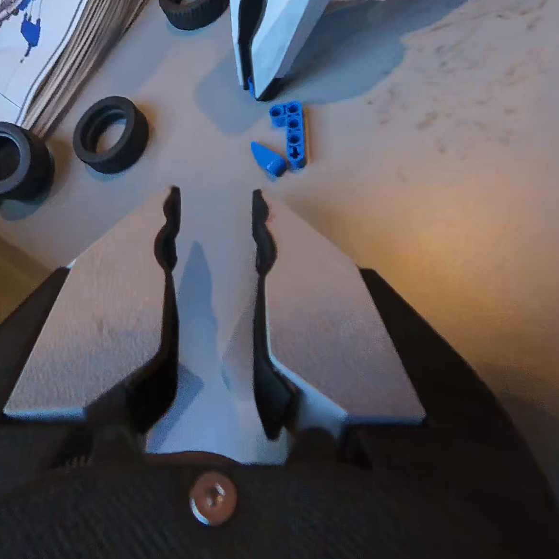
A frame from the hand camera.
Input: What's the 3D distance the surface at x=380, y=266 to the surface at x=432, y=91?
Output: 7.8 centimeters
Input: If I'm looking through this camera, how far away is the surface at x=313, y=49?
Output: 18.3 centimeters
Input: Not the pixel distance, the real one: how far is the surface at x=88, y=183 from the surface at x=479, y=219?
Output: 19.0 centimeters
